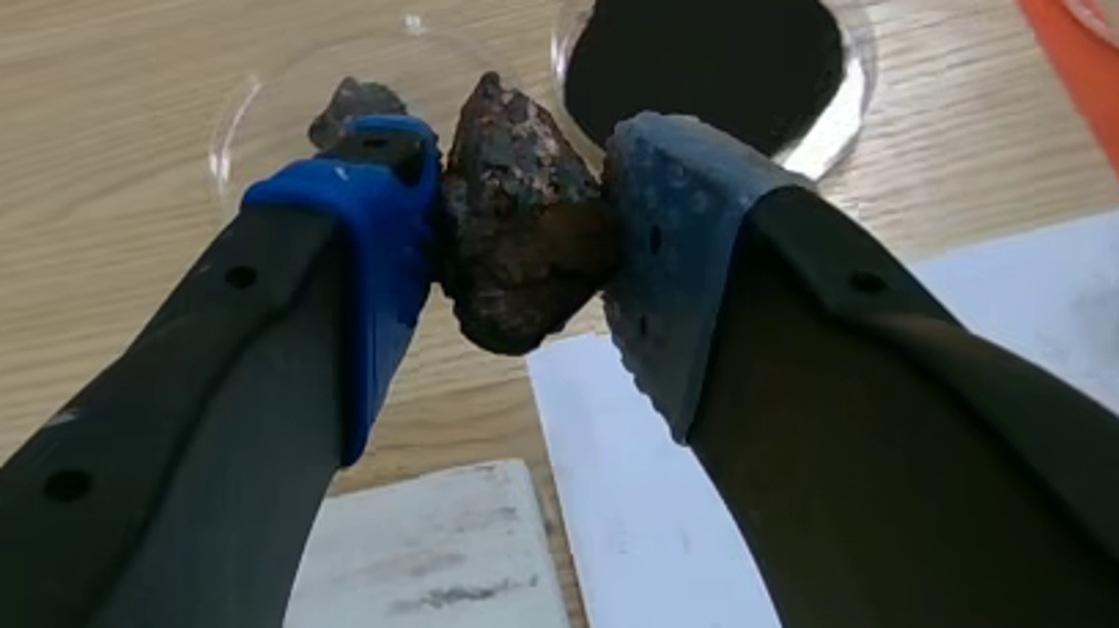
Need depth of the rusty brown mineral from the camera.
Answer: Roughly 137 mm from the viewpoint.
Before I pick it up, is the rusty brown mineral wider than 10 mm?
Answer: Yes.
